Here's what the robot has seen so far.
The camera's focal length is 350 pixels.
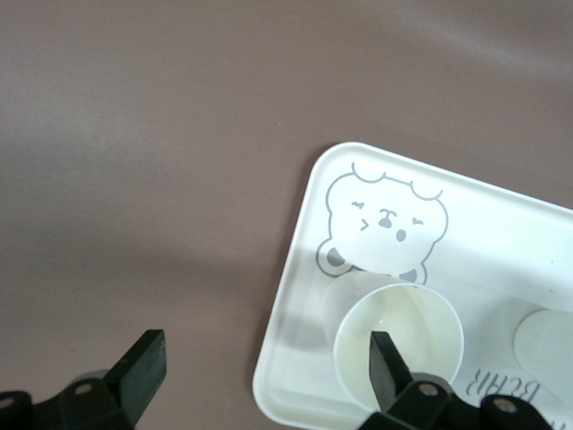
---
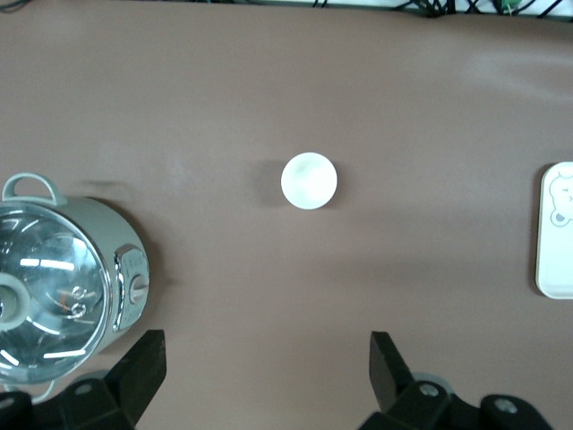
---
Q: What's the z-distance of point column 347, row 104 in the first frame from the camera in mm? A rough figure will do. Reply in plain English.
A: Point column 347, row 104 in the first frame is at a depth of 270 millimetres.
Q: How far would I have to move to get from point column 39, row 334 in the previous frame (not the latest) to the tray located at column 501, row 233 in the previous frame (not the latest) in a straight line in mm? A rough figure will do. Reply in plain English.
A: The 3D distance between point column 39, row 334 in the previous frame (not the latest) and the tray located at column 501, row 233 in the previous frame (not the latest) comes to 369 millimetres.
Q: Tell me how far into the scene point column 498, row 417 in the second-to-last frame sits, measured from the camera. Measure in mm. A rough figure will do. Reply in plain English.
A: The range from the camera to point column 498, row 417 in the second-to-last frame is 91 millimetres.
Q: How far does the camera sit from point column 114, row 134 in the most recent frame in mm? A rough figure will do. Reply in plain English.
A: The camera sees point column 114, row 134 in the most recent frame at a depth of 561 millimetres.
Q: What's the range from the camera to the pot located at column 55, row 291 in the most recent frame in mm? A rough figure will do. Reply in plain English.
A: The distance from the camera to the pot located at column 55, row 291 in the most recent frame comes out to 537 millimetres.
